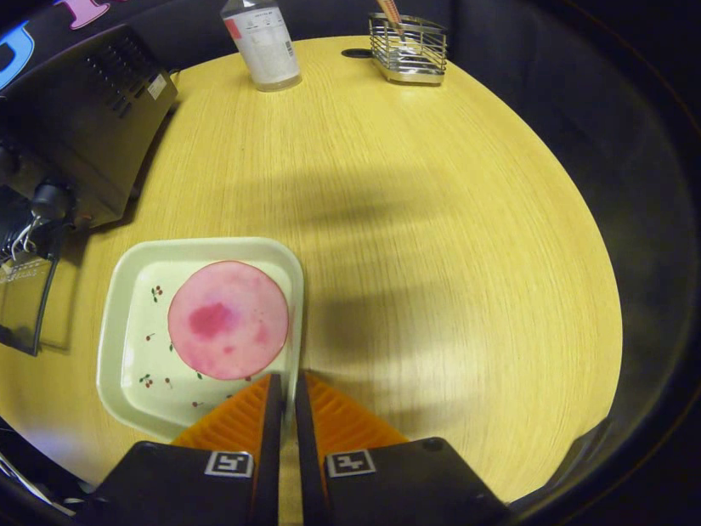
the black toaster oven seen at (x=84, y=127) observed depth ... 116 millimeters
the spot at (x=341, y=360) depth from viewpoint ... 156 millimeters
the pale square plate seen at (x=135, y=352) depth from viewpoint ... 153 millimeters
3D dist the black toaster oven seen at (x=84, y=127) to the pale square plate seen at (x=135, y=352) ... 218 millimeters
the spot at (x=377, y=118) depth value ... 226 millimeters
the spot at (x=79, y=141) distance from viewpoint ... 114 millimeters
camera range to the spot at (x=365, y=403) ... 146 millimeters
